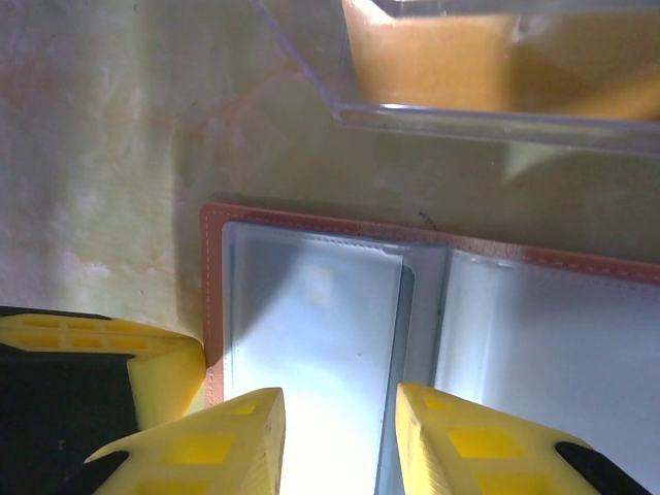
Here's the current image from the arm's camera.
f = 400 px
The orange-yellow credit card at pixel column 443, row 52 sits 8.9 centimetres from the gripper's fingertips.
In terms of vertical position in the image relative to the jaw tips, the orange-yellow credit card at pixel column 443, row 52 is further up.
